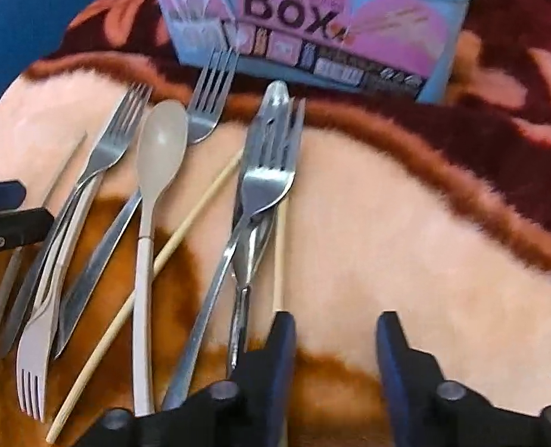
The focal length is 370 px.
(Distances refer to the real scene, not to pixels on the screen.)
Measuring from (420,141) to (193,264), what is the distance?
124 mm

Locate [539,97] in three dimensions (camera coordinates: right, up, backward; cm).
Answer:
(17.3, 8.7, -18.6)

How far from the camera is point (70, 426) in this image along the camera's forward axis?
0.127m

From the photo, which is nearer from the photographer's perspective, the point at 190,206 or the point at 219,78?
the point at 190,206

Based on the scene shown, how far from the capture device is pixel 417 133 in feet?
0.567

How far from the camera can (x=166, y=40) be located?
278 millimetres

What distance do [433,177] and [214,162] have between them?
10.7 centimetres

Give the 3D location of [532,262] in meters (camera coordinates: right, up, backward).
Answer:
(0.110, -0.017, -0.130)

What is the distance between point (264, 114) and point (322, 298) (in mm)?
99

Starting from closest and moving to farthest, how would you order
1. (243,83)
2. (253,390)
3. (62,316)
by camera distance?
1. (253,390)
2. (62,316)
3. (243,83)

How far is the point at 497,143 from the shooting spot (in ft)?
0.527

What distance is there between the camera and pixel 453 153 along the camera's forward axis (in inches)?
6.41

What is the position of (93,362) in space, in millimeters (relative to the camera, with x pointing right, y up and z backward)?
(-81, -58, -136)

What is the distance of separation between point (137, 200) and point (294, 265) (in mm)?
89

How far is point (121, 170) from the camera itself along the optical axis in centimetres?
19.2

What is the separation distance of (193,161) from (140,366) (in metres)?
0.105

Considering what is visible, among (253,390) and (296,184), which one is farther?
(296,184)

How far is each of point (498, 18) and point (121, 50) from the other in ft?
1.071

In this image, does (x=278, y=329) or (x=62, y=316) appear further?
(x=62, y=316)

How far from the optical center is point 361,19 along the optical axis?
0.512ft

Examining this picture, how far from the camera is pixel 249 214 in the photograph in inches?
6.15

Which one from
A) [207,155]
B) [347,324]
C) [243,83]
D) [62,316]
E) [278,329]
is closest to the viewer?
[278,329]

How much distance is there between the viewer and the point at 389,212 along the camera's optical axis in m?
0.153
